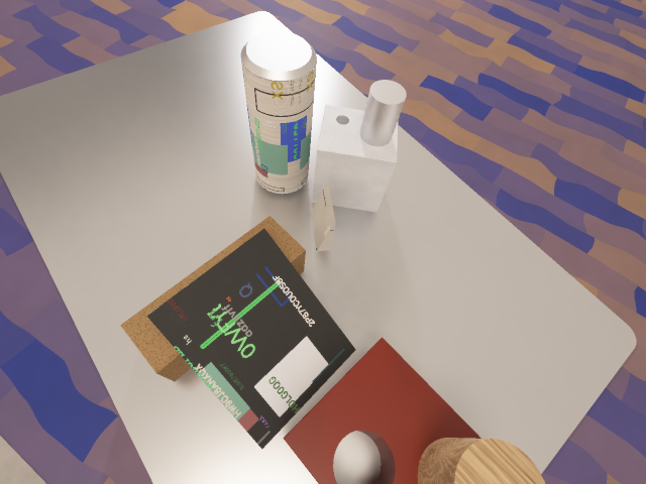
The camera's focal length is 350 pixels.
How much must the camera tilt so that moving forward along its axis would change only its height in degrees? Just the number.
29

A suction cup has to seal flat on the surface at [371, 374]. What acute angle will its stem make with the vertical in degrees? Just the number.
0

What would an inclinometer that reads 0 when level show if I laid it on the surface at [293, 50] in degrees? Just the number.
0

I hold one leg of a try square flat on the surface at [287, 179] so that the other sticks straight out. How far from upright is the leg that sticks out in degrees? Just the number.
90

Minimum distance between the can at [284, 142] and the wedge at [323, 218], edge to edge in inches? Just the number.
1

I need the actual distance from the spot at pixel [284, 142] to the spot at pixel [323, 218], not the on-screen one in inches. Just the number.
3

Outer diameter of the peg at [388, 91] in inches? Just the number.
1

